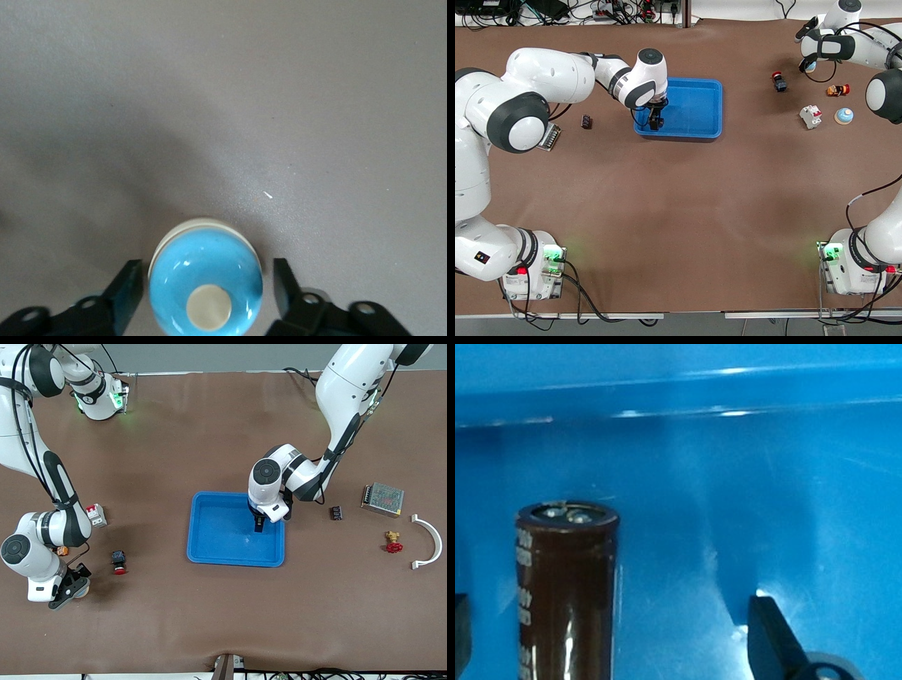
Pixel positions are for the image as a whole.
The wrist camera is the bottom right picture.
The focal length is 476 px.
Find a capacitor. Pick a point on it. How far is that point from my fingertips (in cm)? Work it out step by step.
Where the fingertips would meet: at (608, 622), depth ≈ 16.4 cm
Capacitor: at (563, 615), depth ≈ 12.6 cm
Forward = object depth - fingertip depth = 12.6 - 16.4 = -3.8 cm
Right of the fingertips ≈ -1.0 cm
Down from the fingertips ≈ -1.6 cm
Distance = sqrt(forward^2 + right^2 + down^2) = sqrt((-3.8)^2 + (-1.0)^2 + (-1.6)^2) = 4.2 cm
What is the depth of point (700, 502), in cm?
15.0
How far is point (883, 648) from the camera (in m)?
0.153
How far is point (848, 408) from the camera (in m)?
0.145
